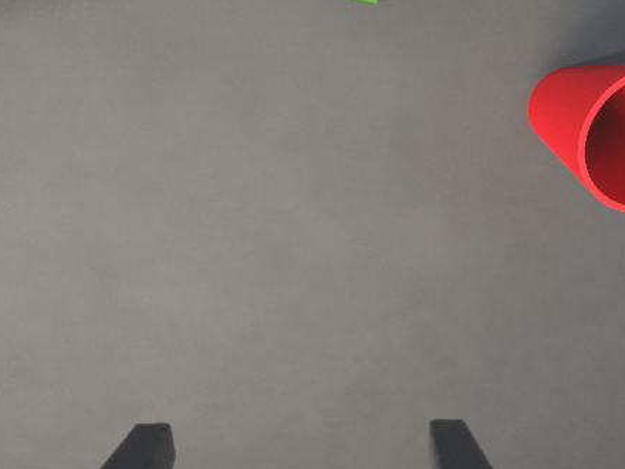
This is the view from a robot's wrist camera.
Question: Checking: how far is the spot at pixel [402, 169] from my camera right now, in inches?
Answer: around 14.3 inches

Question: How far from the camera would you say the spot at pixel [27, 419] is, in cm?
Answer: around 44.7 centimetres

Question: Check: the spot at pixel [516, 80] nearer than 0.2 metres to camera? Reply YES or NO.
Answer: NO

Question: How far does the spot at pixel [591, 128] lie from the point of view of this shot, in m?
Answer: around 0.343 metres

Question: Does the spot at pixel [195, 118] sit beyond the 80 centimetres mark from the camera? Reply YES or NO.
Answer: NO

